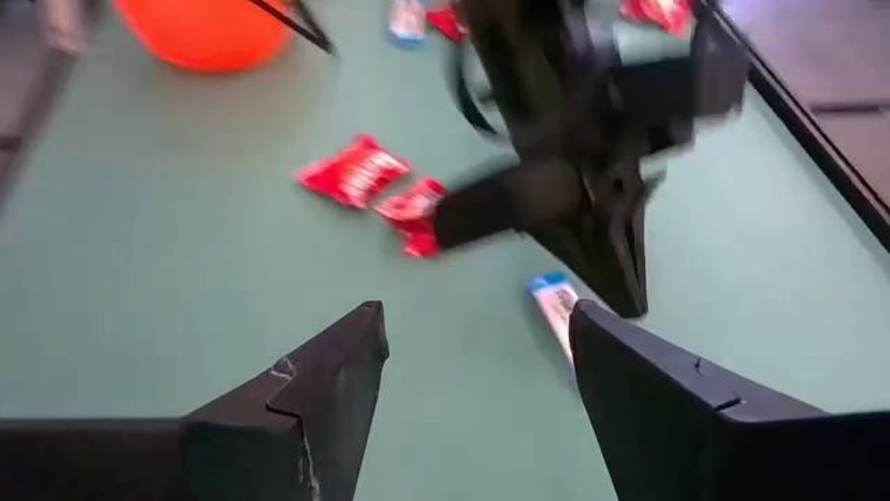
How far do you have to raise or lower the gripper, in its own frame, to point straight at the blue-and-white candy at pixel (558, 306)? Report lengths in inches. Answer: 4 down
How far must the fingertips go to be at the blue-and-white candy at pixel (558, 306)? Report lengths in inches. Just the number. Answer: 9
